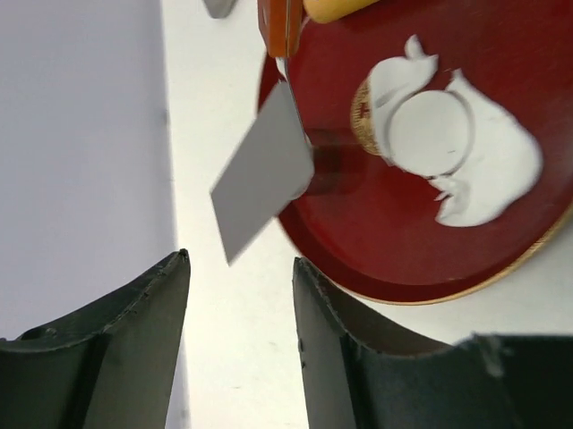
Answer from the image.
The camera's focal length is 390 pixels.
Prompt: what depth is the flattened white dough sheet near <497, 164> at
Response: 25.4cm

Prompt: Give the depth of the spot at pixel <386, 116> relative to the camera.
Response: 31.6cm

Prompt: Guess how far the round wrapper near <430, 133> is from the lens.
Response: 28.8cm

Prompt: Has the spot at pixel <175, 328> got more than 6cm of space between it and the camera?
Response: yes

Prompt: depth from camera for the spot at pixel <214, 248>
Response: 58.2cm

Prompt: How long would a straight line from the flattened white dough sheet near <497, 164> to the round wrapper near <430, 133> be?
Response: 5.2cm

